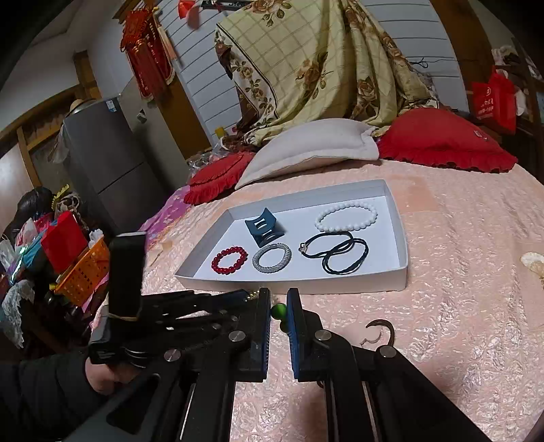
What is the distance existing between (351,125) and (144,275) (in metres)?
0.68

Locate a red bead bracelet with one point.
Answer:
[229, 260]

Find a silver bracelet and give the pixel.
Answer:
(272, 257)

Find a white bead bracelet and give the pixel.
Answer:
(346, 215)

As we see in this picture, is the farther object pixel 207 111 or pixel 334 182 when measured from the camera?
pixel 207 111

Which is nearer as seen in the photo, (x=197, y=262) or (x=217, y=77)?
(x=197, y=262)

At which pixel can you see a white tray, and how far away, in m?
(395, 217), 0.243 m

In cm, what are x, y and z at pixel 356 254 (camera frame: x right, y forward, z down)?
(10.5, 25.2, 1.7)

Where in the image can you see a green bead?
[277,311]

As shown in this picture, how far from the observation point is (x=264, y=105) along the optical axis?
1.03 m

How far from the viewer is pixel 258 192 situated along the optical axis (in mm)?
562

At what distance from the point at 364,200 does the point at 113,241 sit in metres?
0.36

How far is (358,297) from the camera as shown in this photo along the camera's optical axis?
0.20 metres

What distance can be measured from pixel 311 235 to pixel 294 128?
43.9cm

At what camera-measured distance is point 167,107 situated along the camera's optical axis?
1.26 metres

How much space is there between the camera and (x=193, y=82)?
111.4 cm

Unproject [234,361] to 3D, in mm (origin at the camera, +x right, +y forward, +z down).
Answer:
(-14, 67, 44)

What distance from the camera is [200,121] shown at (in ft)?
4.30

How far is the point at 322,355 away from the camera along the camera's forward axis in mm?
70

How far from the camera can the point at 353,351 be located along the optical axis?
0.213 feet

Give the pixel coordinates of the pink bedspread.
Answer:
(458, 305)

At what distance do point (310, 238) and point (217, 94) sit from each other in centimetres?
138.3

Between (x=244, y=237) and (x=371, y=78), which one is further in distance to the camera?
(x=371, y=78)
